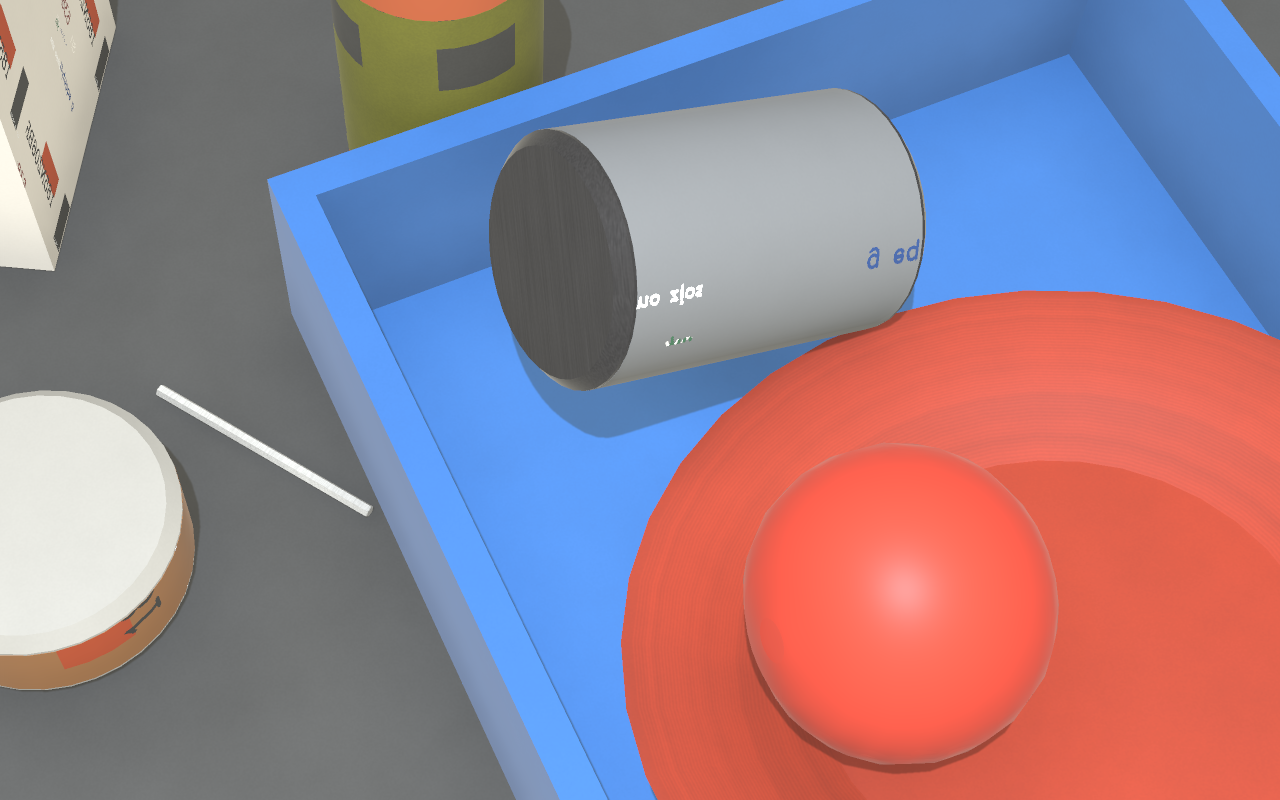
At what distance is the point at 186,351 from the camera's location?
0.672 m

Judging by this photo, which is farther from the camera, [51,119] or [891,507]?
[51,119]

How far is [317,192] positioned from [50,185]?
11.0 cm

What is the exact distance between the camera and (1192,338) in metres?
0.632

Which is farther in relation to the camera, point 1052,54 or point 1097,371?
point 1052,54

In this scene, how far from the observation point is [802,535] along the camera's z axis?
52.6 centimetres

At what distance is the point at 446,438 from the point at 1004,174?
0.215 meters

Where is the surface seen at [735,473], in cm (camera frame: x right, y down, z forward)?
(2.8, 2.2, 61.7)

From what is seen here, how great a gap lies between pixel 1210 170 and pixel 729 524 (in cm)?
21.1

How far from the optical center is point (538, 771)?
543 mm

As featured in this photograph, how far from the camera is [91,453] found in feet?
2.012

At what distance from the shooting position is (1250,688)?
1.881 feet

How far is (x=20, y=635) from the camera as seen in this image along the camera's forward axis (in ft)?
1.917

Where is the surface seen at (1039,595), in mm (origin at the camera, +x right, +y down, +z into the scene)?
(100, 49, 524)

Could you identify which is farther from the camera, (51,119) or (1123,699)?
(51,119)

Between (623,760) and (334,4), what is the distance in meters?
0.237

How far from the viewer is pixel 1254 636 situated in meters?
0.583
